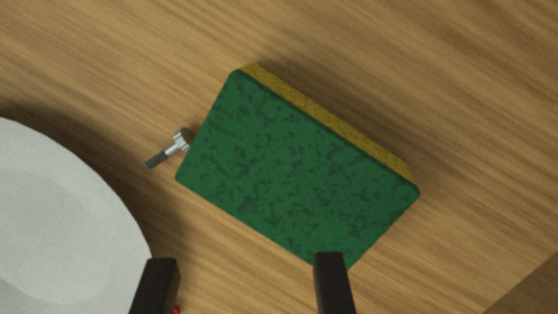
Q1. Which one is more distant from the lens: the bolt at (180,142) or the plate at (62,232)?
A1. The plate.

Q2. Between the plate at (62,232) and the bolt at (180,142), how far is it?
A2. Around 13.5 centimetres.

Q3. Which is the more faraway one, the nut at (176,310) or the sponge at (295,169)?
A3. The nut.

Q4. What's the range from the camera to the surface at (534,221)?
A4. Around 19.3 centimetres.

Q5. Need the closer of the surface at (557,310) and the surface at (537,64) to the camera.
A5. The surface at (537,64).

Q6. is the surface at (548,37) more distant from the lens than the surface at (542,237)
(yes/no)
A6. No.

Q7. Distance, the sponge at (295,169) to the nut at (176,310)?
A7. Around 17.2 centimetres.

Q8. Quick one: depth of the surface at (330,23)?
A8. Around 17.1 centimetres.

